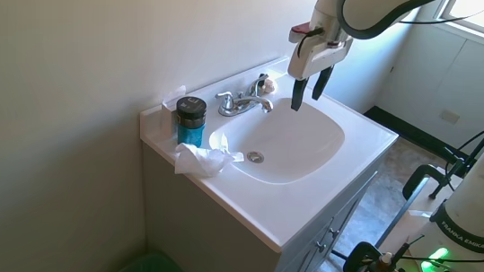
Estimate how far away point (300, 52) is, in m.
0.70
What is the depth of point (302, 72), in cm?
72.4
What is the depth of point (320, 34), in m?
0.72
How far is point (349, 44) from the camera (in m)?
0.81
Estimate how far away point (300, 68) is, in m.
0.72
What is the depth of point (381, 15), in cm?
56.3
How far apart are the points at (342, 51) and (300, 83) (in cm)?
13.2
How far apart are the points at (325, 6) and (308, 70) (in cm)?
12.3
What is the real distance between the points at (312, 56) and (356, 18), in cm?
14.7
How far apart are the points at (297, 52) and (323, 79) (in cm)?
17.3
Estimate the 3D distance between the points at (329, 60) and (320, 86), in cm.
9.1
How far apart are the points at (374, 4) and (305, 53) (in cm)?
16.7
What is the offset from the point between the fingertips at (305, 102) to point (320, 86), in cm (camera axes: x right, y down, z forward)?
3.5, -3.9, 0.1
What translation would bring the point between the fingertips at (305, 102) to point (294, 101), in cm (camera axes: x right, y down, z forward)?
-3.4, 0.5, -4.1
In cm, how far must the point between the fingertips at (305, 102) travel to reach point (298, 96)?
6.6
